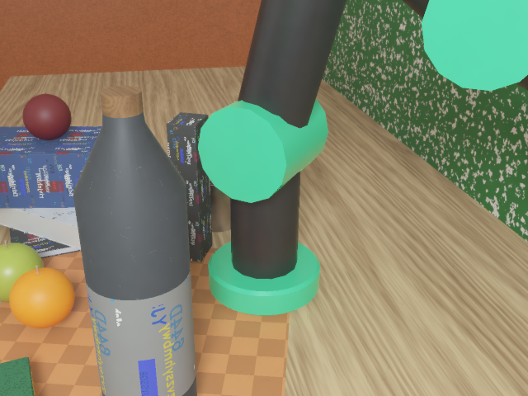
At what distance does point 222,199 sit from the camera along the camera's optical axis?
853 millimetres

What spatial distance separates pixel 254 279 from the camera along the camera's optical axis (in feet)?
2.318

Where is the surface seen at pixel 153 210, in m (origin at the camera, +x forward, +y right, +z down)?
(0.436, -0.082, 0.009)

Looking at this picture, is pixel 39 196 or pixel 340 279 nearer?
pixel 340 279

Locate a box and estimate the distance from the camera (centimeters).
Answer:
(195, 178), 75.2 centimeters

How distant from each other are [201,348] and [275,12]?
36.2cm

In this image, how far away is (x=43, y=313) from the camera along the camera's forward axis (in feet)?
2.109

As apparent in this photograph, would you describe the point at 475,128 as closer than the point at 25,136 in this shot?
No

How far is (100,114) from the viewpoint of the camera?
4.607 feet

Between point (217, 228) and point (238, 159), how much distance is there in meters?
0.270

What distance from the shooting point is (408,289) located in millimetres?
751

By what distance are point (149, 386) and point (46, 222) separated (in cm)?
40.7

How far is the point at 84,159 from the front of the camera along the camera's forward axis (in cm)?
81.8

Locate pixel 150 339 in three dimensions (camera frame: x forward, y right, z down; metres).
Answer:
(0.482, -0.093, 0.116)

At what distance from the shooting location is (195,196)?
0.763 m

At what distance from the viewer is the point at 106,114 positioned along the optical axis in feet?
1.412

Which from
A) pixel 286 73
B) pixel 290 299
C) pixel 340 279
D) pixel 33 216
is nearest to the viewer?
pixel 286 73

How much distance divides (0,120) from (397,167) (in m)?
0.904

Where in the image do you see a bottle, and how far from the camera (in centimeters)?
[136,256], 44.6 centimeters
